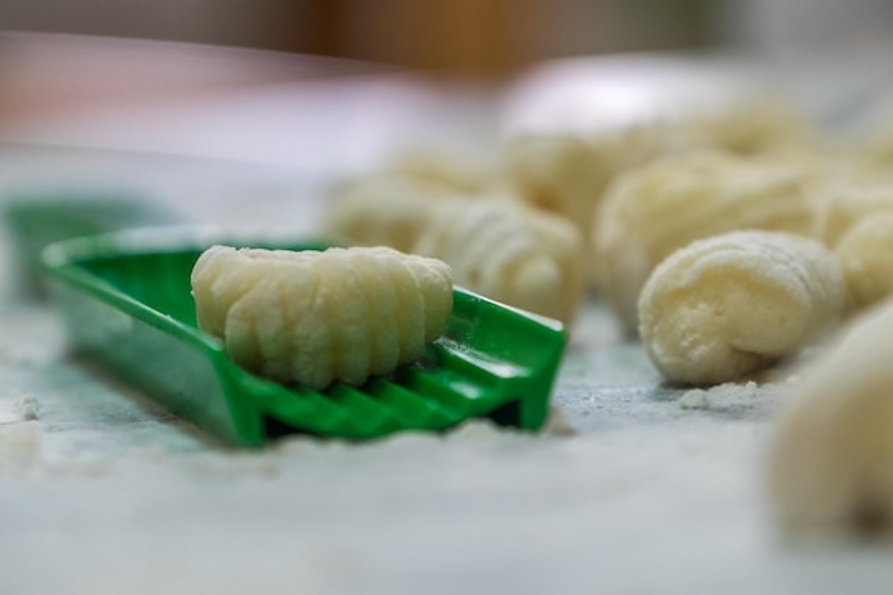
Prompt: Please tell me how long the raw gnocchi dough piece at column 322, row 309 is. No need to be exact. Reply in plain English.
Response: It comes to about 0.03 metres.

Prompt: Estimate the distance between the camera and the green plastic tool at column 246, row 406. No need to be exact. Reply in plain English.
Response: I'd estimate 0.26 metres.

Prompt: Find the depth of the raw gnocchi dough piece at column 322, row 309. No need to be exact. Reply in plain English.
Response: About 0.27 metres.

